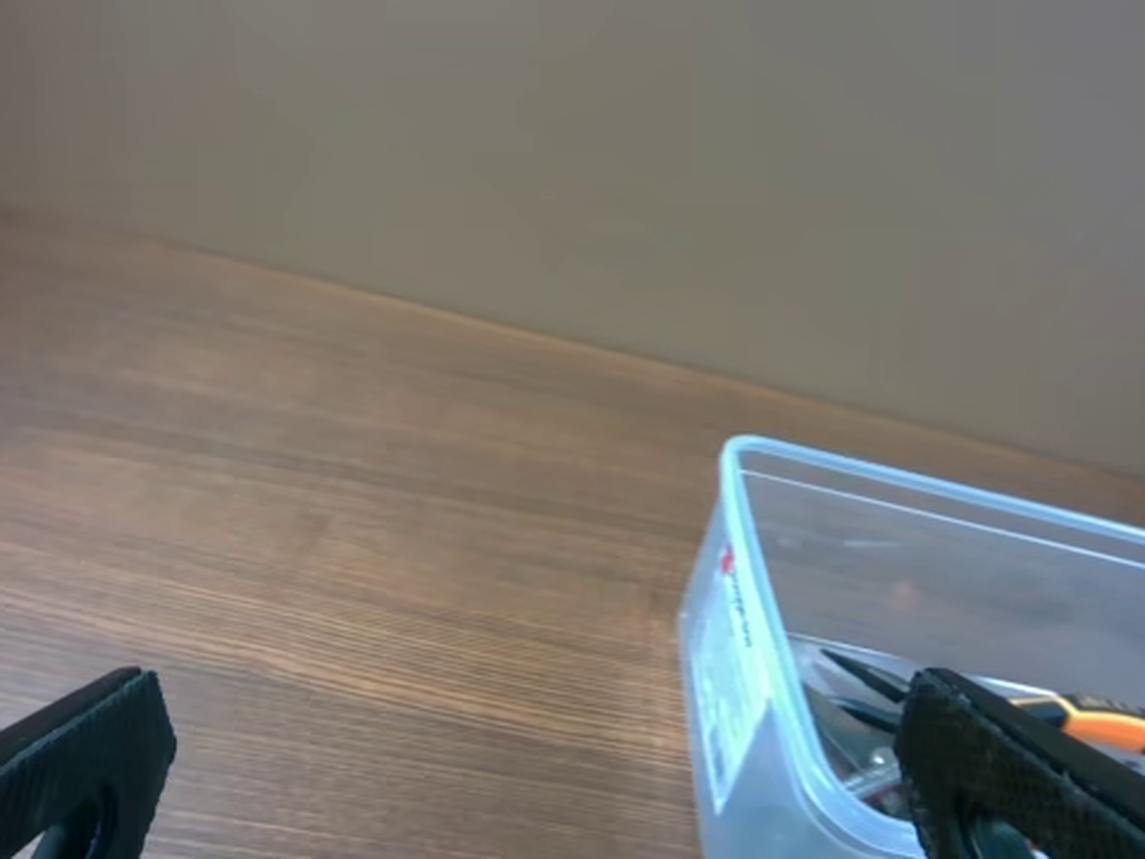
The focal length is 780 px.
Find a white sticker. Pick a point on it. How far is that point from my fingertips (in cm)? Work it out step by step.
Where the fingertips would meet: at (534, 705), depth ≈ 9.5 cm
White sticker: at (733, 688), depth ≈ 25.6 cm
Forward = object depth − fingertip depth = 25.6 − 9.5 = 16.1 cm
Right of the fingertips ≈ 6.4 cm
Down from the fingertips ≈ 5.1 cm
Straight-line distance = √(forward² + right² + down²) = √(16.1² + 6.4² + 5.1²) = 18.1 cm
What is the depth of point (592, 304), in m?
0.609
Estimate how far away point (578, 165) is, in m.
0.558
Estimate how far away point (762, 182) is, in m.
0.554
